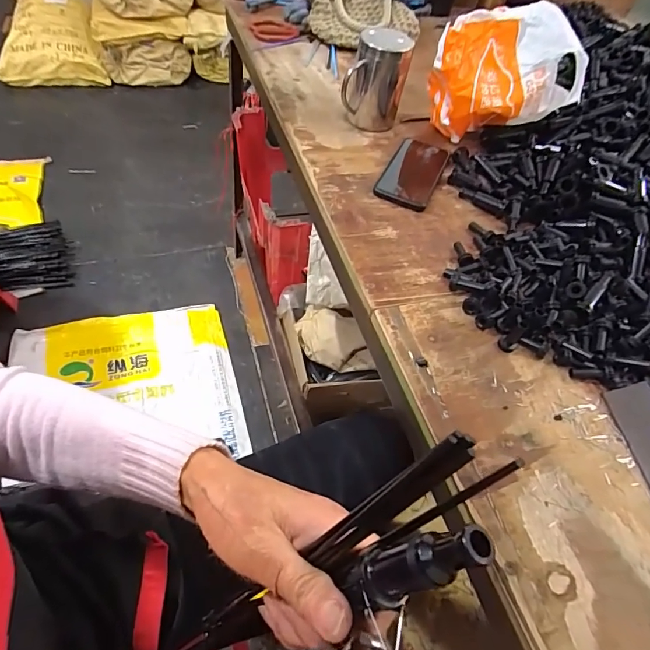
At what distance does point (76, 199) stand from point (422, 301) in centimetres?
147.9

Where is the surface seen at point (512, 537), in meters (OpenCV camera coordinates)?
(0.146, 0.167, 0.347)

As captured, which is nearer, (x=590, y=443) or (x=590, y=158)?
(x=590, y=443)

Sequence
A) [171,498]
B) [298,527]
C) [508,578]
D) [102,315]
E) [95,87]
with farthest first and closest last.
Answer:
[95,87] → [102,315] → [508,578] → [171,498] → [298,527]

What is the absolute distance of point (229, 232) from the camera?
58.10 inches

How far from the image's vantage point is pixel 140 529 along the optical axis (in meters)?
0.39

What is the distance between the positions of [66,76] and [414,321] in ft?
7.08

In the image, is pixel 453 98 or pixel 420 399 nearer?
pixel 420 399

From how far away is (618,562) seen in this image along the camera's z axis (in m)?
0.35

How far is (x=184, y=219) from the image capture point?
153.9 centimetres

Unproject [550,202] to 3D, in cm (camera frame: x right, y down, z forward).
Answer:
(29.4, -15.9, 58.3)

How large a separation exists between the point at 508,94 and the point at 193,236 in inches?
43.91

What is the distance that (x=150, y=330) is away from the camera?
1230 millimetres

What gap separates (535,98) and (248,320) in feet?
3.07

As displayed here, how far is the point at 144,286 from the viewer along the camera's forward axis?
135.8 cm

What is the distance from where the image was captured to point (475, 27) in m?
0.59

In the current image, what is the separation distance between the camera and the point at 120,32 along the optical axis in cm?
182.6

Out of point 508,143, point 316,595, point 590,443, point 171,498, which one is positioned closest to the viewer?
point 316,595

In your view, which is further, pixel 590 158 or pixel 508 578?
pixel 590 158

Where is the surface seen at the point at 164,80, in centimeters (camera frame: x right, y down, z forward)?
(-74.2, -112.7, 200.5)

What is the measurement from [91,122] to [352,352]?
1.59m

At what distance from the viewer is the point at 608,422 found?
0.42m

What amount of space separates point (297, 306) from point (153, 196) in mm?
888
